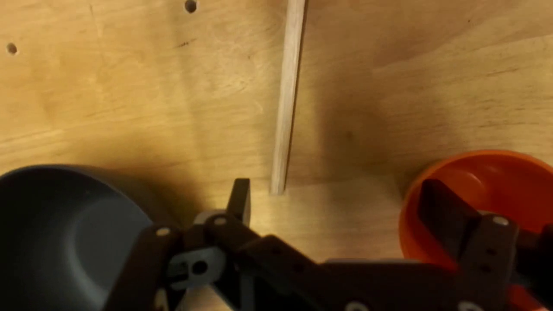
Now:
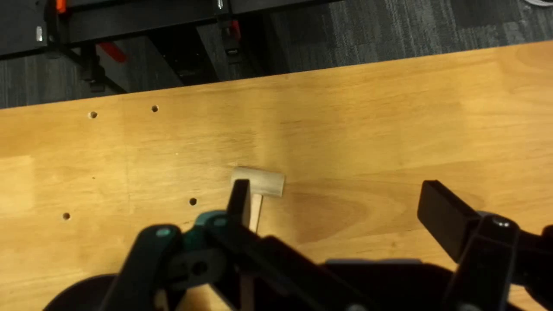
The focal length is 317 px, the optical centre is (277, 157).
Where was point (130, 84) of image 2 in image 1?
out of view
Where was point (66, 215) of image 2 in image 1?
[12, 47]
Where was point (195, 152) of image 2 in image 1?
out of view
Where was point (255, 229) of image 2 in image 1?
[299, 42]
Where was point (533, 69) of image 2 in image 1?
out of view
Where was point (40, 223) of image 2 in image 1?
out of view
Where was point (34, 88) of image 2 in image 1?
out of view
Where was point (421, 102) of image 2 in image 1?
out of view
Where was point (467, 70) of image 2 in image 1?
out of view
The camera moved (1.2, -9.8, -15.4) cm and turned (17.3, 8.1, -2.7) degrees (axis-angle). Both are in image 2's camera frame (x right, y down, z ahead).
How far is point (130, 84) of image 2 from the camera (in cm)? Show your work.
In image 1: out of view, so can't triangulate
Depth: about 118.3 cm
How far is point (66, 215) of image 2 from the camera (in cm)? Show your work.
In image 1: (12, 47)
Lens distortion: small
Corrected for the turn = (12, 47) rotated by (-17.3, -8.1, 2.7) degrees = (-48, 125)
Disparity in x = -48 - 66 = -114 px
Pixels from centre = -48 - 277 = -325 px
Depth = (focal length * move right - pixels from centre * move ahead) / disparity = (317 * 1.2 - (-325) * (-15.4)) / (-114) = (380.4 - 5005) / (-114) = -4624.6 / (-114) = 40.6 cm
